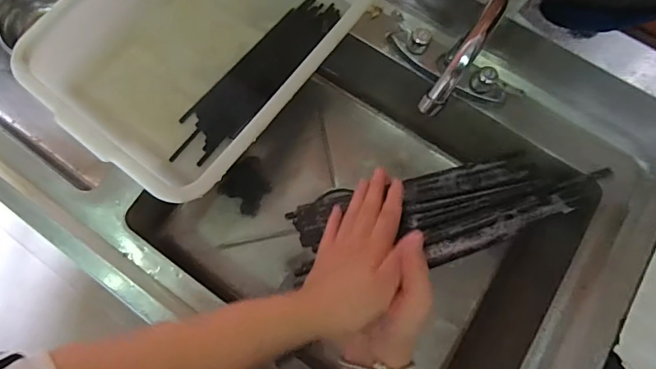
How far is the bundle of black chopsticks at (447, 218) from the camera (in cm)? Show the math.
Edges: (297, 234), (610, 175)
True span ≈ 27.9 cm
Span in the image = √((610 - 297)² + (234 - 175)²) = 319 px
Focal length ≈ 470 px
Distance = focal length · true span / span in the image = 470 · 27.9 / 319 = 41.1 cm
